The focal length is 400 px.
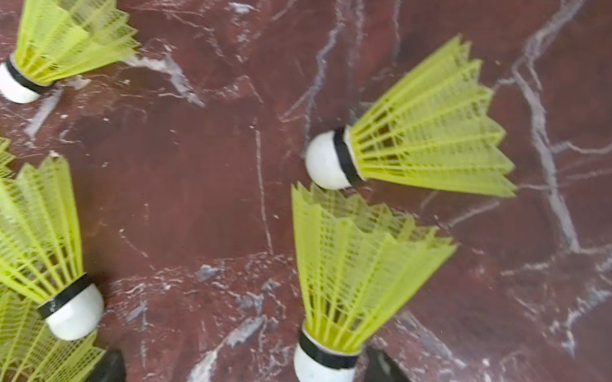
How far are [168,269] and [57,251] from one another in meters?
0.054

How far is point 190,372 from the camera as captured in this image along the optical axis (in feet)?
0.647

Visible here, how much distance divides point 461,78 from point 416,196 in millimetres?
65

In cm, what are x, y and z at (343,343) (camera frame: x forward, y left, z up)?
(17.1, -1.3, -5.6)

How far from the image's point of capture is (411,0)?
219mm

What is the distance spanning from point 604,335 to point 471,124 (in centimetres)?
11.1

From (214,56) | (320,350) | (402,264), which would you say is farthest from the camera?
(214,56)

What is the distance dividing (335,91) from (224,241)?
0.309 ft

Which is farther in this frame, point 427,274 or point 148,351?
point 148,351

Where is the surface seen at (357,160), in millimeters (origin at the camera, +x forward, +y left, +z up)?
(181, -21, 13)

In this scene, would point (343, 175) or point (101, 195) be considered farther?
point (101, 195)

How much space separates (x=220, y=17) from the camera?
0.725ft

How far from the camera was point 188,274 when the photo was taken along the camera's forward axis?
20.3cm

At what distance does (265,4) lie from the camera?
0.725ft

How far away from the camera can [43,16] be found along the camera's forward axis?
0.169 metres

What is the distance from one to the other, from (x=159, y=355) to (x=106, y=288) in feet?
0.141

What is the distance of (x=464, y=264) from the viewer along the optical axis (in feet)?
0.659

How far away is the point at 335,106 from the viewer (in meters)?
0.212

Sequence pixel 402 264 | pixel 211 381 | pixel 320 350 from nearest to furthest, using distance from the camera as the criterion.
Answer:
1. pixel 402 264
2. pixel 320 350
3. pixel 211 381

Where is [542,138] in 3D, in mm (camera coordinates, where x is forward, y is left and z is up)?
(207, -110, 25)

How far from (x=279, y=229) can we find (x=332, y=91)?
7.4 cm

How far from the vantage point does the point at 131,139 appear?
21.3 centimetres

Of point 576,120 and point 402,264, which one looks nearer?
point 402,264
